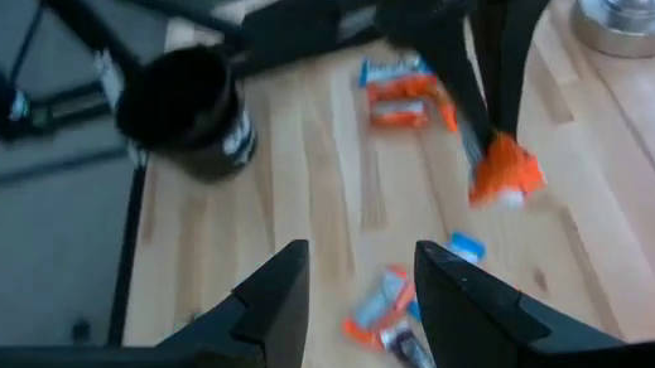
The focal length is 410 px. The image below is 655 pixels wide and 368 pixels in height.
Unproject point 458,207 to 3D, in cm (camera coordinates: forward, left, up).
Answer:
(43.0, -13.8, -2.5)

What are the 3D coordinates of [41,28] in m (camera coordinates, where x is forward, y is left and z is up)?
(2.611, 1.804, 0.981)

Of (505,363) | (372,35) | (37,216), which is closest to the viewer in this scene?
(505,363)

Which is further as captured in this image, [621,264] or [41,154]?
[41,154]

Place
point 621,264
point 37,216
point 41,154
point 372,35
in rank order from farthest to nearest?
point 41,154
point 37,216
point 372,35
point 621,264

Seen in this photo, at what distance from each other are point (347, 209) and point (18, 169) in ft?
7.054

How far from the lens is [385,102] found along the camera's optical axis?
20.21 inches

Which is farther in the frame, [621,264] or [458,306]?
[621,264]

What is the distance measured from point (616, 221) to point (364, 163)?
26.1 centimetres

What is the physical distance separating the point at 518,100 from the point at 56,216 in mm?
2006

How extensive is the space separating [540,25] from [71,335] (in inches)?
64.80

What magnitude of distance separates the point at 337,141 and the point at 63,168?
1843mm

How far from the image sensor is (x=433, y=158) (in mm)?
466

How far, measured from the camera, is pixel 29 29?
261.8 cm

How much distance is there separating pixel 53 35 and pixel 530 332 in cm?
313.9

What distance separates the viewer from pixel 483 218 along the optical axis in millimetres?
416

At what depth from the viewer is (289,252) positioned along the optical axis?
9.7cm

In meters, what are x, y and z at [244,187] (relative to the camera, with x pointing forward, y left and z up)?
(0.517, 0.104, -0.004)

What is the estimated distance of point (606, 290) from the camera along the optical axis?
35.5 centimetres

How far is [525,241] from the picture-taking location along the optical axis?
39.4cm

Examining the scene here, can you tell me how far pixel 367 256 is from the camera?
0.430 m

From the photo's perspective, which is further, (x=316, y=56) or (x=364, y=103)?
(x=316, y=56)

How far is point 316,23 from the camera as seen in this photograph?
598mm
